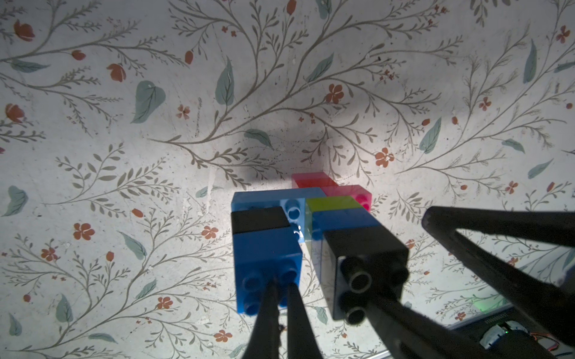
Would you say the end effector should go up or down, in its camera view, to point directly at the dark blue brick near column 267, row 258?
Direction: up.
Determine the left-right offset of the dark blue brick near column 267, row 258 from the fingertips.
0.9 centimetres to the left.
